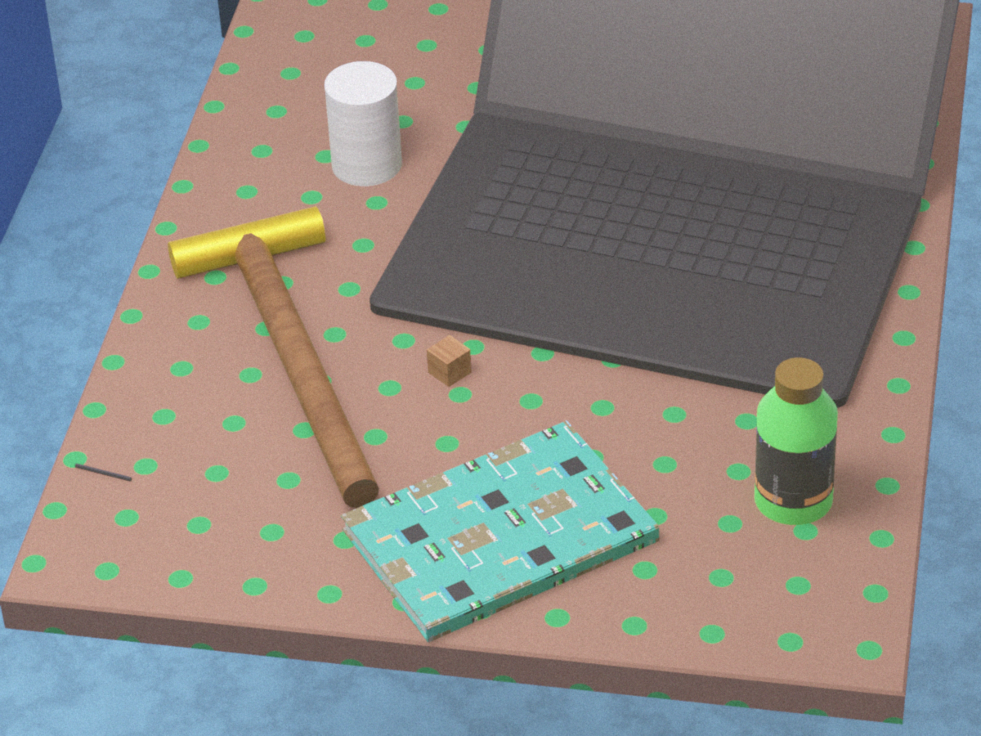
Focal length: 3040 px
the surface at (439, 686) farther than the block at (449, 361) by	72 centimetres.
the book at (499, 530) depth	196 centimetres.
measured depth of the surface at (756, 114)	223 centimetres.
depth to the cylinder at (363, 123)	221 centimetres.
